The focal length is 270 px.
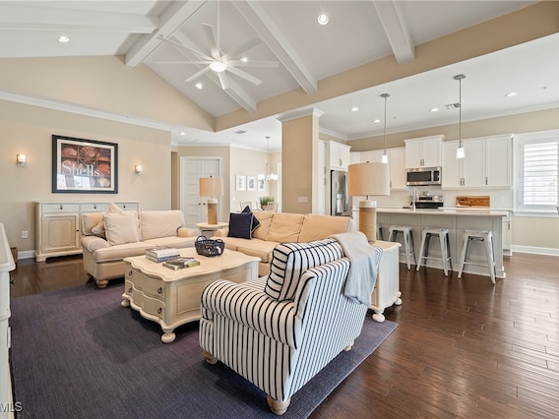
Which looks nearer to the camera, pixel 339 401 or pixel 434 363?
pixel 339 401

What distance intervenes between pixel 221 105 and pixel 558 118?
22.5 feet

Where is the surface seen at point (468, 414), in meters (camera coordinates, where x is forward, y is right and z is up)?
(1.53, 1.05, -1.14)

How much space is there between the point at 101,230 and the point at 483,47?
18.1ft

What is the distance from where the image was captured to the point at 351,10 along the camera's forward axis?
341 cm

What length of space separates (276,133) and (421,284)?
16.7 feet

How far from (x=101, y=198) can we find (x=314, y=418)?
5.88 m

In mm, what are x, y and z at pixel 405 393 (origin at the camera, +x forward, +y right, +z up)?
(1672, 774, -1136)

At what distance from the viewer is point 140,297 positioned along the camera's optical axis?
251 cm

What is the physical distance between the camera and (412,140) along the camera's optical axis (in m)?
6.50

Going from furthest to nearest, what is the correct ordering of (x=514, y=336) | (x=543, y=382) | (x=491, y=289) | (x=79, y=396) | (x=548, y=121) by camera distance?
(x=548, y=121)
(x=491, y=289)
(x=514, y=336)
(x=543, y=382)
(x=79, y=396)

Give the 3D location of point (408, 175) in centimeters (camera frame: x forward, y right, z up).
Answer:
(661, 313, 83)

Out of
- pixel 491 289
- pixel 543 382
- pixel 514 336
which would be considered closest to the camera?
pixel 543 382

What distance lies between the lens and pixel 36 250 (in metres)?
4.73

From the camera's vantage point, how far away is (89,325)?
2.38 metres

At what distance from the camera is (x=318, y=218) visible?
147 inches

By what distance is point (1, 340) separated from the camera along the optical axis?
959 millimetres

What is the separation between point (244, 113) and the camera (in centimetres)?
619

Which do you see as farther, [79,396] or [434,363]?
[434,363]

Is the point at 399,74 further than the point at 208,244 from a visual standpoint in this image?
Yes

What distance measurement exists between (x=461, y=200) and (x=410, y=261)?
2.60m

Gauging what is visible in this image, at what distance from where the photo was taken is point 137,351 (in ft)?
6.60

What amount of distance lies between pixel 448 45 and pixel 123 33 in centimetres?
504
